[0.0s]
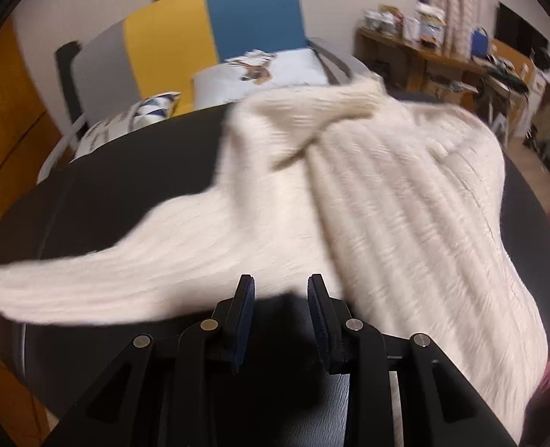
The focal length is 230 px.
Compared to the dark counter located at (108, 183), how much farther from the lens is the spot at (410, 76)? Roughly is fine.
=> By about 36cm.
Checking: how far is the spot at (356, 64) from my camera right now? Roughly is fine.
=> That's 49cm.
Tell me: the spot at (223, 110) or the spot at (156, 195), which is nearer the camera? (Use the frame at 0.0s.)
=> Should be the spot at (156, 195).
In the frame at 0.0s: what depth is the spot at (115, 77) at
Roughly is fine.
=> 68cm, roughly.
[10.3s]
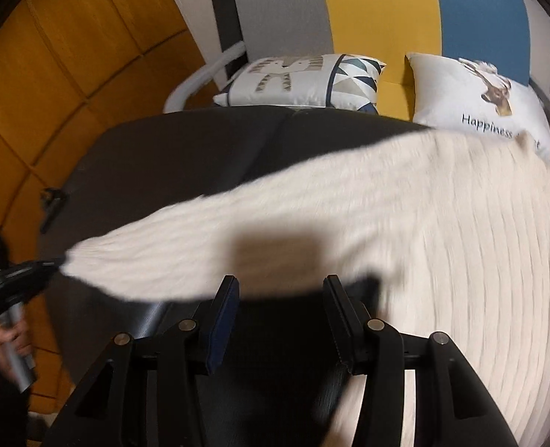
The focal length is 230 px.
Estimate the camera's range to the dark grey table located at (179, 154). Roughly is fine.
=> I'd say 30cm.
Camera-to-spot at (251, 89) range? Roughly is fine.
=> That's 56cm.
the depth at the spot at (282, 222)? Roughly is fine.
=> It's about 19cm away.
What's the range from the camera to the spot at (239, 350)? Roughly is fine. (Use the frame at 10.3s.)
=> 15cm or so.
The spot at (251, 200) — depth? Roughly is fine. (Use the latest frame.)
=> Close to 22cm.
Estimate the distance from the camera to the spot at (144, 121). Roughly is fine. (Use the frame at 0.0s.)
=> It's 64cm away.
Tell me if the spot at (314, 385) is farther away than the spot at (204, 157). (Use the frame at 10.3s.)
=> nope
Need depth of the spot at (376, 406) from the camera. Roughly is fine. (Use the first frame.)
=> About 4cm from the camera.
